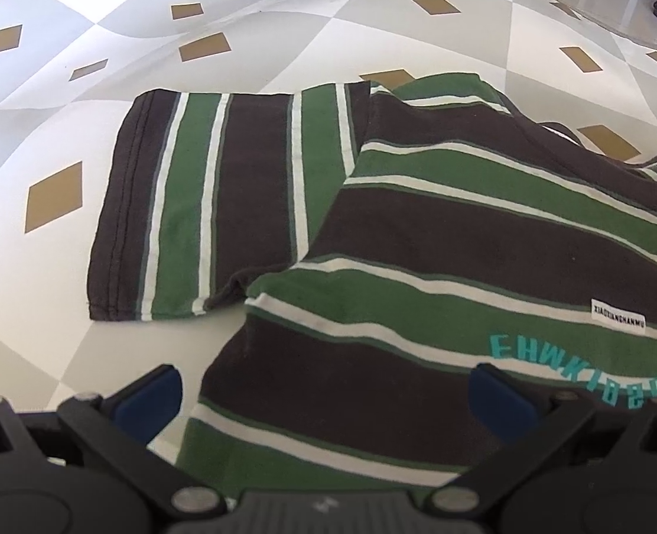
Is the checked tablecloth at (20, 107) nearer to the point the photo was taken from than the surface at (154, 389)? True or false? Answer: False.
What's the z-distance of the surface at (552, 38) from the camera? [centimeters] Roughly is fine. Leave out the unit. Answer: 41
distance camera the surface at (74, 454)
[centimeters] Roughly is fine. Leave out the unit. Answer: 8
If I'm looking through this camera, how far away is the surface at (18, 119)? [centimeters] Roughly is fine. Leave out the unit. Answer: 32
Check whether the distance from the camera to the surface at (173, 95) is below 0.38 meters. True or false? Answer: True.
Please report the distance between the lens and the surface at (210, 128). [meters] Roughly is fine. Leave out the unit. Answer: 0.27
